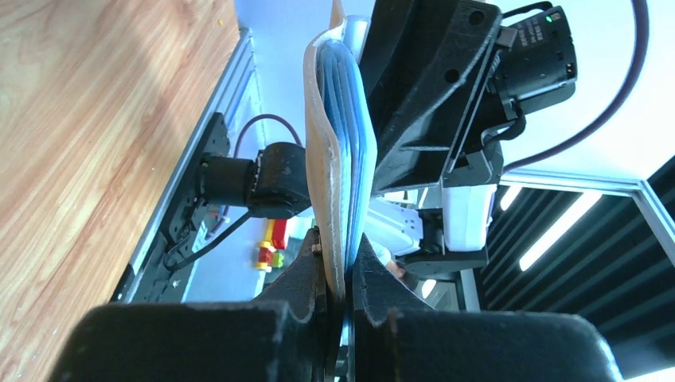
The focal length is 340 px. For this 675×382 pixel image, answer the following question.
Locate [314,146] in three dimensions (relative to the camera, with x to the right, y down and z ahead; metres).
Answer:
(-0.008, -0.013, 0.093)

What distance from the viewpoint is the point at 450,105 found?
19.1 centimetres

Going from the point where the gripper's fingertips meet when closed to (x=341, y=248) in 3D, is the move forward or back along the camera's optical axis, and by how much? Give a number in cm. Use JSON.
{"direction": "back", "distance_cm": 5.6}

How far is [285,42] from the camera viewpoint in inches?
24.47

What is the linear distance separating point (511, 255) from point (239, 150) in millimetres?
3713

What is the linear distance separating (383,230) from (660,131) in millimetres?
699

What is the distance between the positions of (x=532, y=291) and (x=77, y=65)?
3.884 meters

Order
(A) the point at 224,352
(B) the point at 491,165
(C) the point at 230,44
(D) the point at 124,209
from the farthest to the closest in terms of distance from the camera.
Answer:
(C) the point at 230,44 → (B) the point at 491,165 → (D) the point at 124,209 → (A) the point at 224,352

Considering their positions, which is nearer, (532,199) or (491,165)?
(491,165)

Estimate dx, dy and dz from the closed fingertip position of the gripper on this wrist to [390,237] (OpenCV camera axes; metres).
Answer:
(0.067, 0.043, 0.339)

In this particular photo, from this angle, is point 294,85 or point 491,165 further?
point 294,85

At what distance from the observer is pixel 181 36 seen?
36.5 cm

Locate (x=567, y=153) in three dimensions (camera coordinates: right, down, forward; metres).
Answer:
(0.518, -0.094, 0.789)

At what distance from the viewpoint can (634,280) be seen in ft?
8.126

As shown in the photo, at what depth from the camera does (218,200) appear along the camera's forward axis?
1.400 ft

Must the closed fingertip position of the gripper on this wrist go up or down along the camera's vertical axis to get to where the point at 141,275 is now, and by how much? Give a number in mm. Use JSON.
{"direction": "down", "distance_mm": 61}

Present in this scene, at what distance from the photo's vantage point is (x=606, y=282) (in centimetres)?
271.5

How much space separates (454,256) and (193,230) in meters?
0.358

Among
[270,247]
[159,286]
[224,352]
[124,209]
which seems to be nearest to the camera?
[224,352]

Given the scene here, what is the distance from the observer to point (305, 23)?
591 mm

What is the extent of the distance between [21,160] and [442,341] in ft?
0.831

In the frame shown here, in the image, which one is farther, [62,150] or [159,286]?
[159,286]

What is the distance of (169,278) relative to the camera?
0.373 meters

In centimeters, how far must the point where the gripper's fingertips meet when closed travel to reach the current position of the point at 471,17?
12.8

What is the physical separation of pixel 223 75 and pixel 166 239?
0.859 feet

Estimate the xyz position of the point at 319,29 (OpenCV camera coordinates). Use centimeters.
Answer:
(-4.2, -28.7, 59.6)

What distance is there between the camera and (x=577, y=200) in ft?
9.211
